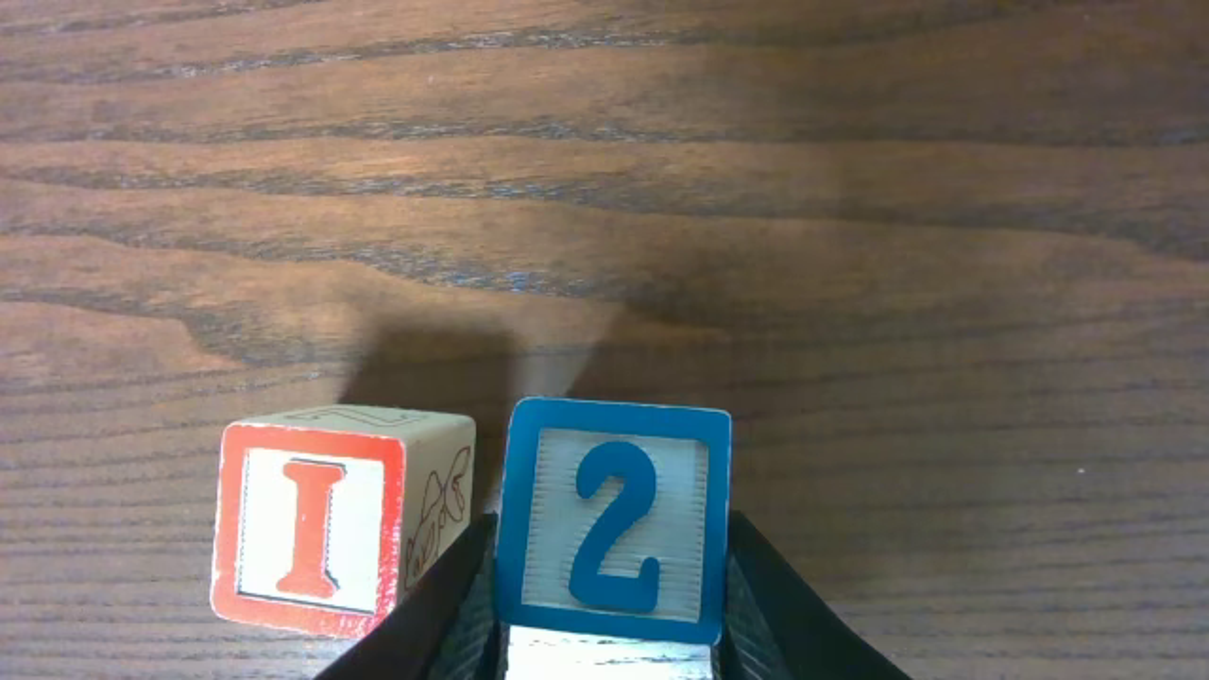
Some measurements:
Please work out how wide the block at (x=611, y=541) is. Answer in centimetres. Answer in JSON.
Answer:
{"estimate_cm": 2.9}
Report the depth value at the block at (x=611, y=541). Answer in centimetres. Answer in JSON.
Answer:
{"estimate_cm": 7.9}
